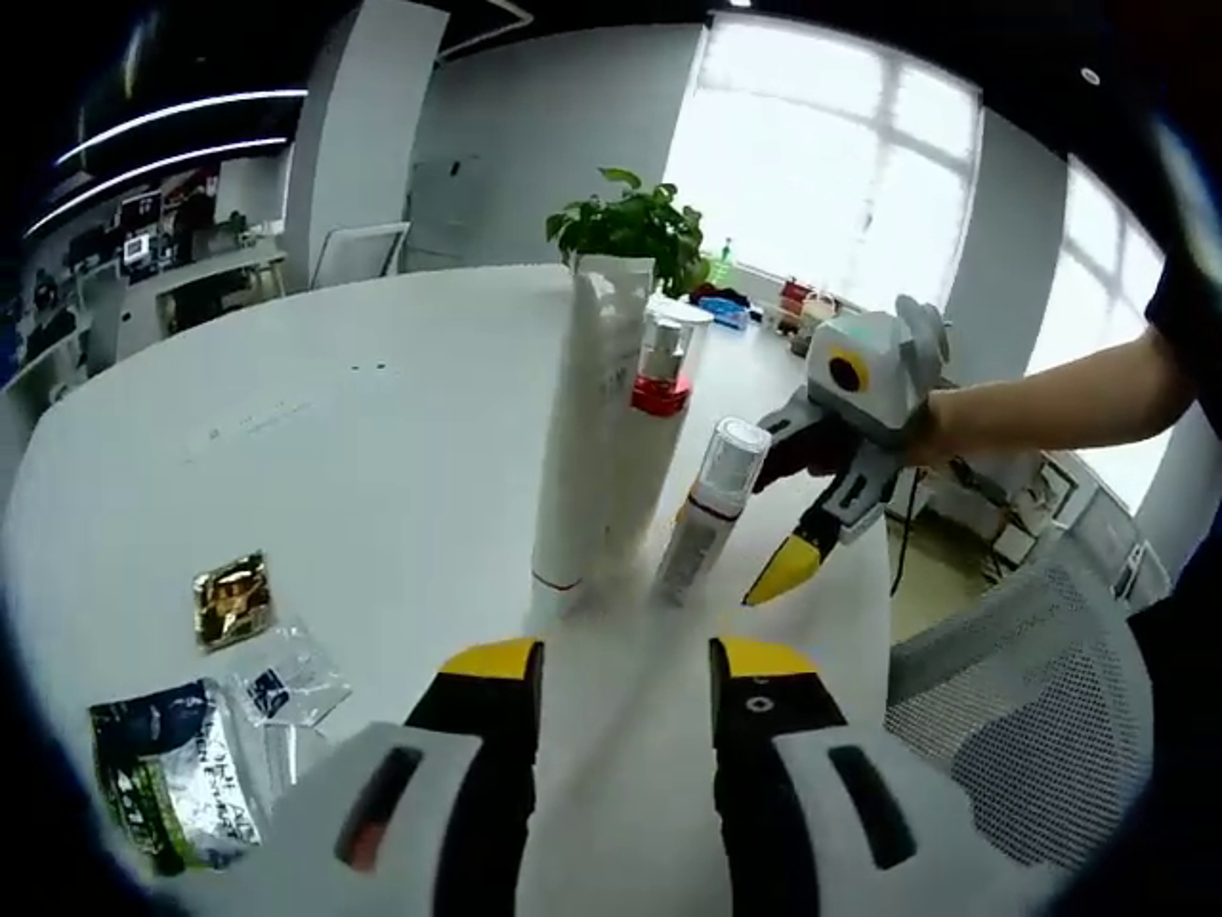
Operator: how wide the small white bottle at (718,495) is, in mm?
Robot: 26 mm, roughly.
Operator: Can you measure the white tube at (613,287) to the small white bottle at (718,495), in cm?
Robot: Approximately 11.1 cm.
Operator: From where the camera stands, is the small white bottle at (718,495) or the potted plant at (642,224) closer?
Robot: The small white bottle, by the look of it.
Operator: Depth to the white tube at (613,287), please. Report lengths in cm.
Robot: About 12.6 cm from the camera.
